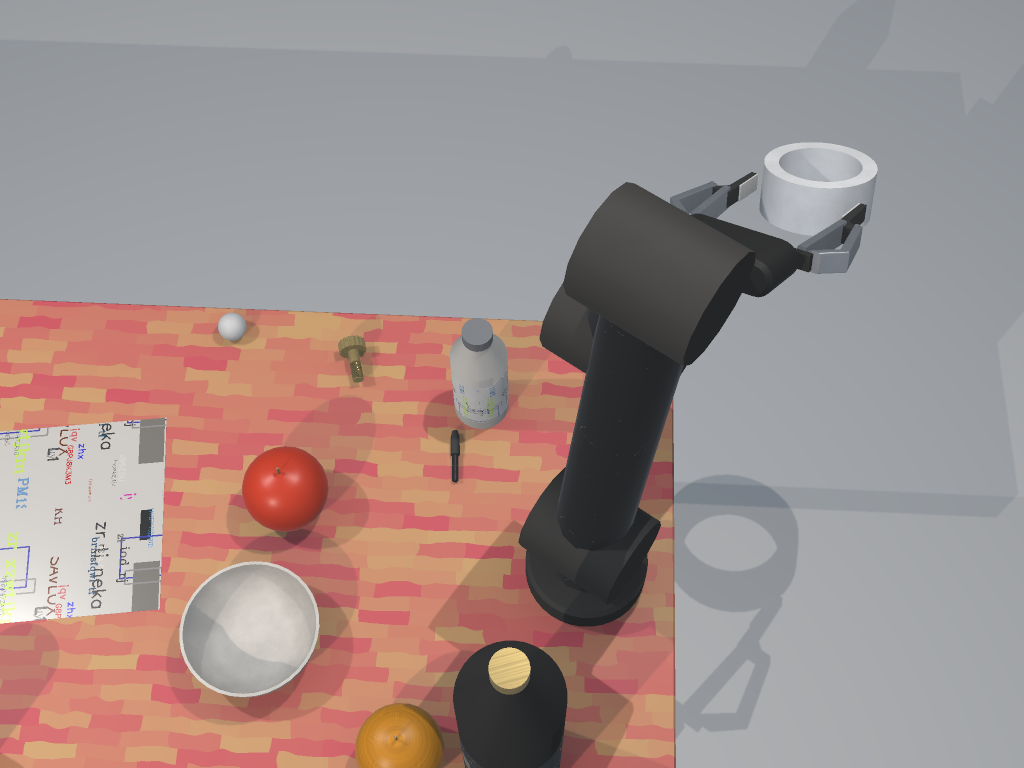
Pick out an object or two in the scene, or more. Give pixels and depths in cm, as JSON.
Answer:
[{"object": "ball", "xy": [232, 326], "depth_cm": 140.0}, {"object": "bolt", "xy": [353, 353], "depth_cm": 139.2}]

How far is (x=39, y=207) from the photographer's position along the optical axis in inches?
88.49

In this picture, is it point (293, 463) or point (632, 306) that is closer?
point (632, 306)

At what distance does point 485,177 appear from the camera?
2270 millimetres

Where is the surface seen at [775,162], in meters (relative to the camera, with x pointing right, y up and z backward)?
(0.245, 0.206, -1.220)

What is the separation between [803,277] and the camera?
2.170 m

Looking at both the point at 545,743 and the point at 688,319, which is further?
the point at 545,743

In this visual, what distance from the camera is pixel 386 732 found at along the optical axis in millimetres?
1153

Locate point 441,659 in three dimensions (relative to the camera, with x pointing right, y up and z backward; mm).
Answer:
(-68, -264, -1257)

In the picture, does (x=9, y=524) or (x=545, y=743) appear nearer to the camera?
(x=545, y=743)

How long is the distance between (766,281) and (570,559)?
0.305 m

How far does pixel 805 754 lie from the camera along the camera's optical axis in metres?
1.808

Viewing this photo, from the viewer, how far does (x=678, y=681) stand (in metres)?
1.857

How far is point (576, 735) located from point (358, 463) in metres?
0.354

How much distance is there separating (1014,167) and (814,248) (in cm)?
133.1

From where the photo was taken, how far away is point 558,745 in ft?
3.479

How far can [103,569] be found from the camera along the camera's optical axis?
130.2 cm

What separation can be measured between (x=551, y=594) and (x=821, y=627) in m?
0.775
